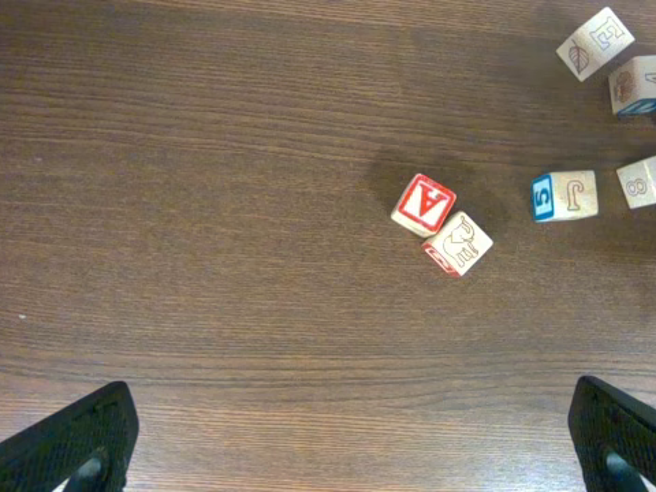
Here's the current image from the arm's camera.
From the wrist camera, does the red-edged block seen at <424, 207> show up left or right of the gripper? Format: JSON
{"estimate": "right"}
Compute the distance along the gripper's forward axis from the finger tips to the red-edged block seen at <424, 207>. [m] Format: JSON
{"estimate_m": 0.20}
